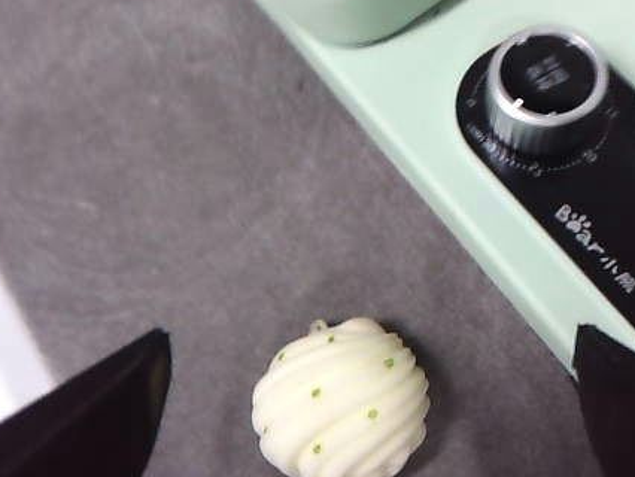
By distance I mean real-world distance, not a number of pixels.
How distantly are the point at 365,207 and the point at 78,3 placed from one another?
0.176 m

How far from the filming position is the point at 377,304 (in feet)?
0.826

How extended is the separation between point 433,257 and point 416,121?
2.48 inches

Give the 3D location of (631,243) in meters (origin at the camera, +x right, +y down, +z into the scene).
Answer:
(0.088, 0.002, 0.184)

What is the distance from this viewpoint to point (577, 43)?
18.3cm

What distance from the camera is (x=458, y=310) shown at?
24.5 centimetres

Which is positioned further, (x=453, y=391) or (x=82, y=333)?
(x=82, y=333)

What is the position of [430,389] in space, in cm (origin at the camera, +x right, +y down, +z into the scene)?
(4.0, 5.3, 24.0)

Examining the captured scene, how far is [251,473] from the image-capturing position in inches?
9.60

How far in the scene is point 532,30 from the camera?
0.615ft

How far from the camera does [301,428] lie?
8.24 inches

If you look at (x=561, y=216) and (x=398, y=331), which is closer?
(x=561, y=216)

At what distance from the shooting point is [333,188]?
10.59 inches

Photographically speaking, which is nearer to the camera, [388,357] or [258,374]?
[388,357]

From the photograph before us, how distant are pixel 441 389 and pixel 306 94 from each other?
13.3 centimetres

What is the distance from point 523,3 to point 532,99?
5.1cm

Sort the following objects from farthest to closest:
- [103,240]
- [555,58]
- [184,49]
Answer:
1. [184,49]
2. [103,240]
3. [555,58]

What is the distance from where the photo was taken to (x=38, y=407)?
0.318ft

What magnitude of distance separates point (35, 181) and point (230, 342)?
11.5 cm

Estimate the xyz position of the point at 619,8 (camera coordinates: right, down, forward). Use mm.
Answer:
(98, -75, 208)

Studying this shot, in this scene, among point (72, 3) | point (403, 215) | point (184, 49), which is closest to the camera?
point (403, 215)

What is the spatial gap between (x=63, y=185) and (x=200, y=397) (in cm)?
11.0

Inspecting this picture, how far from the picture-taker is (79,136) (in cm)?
30.0
